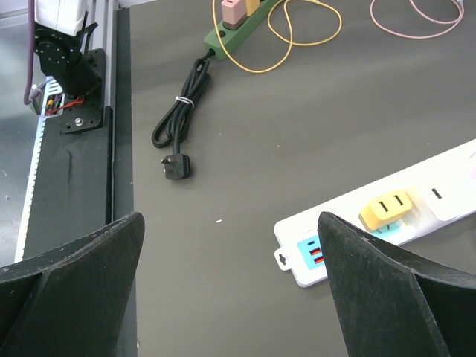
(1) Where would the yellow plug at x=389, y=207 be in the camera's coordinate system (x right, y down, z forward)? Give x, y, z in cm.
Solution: (15.8, 2.8, 30.2)
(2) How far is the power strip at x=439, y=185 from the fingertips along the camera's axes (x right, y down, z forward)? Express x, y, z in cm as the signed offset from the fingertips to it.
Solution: (21.1, -1.5, 14.7)
